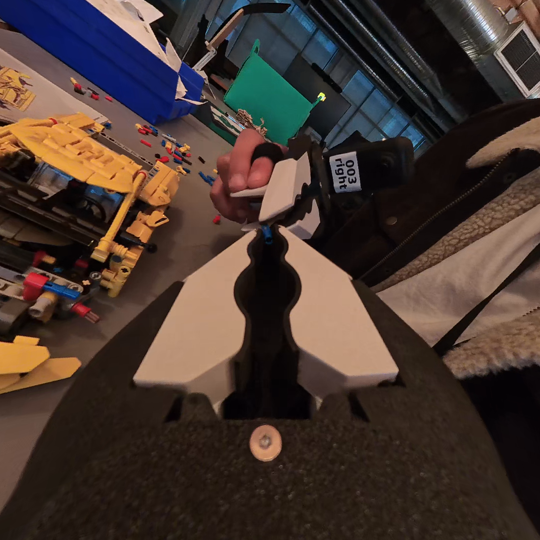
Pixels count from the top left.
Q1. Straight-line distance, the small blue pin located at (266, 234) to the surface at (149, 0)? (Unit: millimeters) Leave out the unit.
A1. 6799

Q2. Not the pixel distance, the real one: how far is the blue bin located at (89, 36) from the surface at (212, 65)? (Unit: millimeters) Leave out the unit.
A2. 3721

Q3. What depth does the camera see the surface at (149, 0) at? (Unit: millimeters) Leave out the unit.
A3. 4520

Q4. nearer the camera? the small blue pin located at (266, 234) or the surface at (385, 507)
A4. surface at (385, 507)

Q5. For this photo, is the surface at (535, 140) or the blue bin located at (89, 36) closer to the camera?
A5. surface at (535, 140)

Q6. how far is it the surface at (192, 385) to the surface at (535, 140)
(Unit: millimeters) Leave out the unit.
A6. 348

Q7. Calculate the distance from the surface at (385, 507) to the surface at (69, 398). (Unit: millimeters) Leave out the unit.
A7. 66

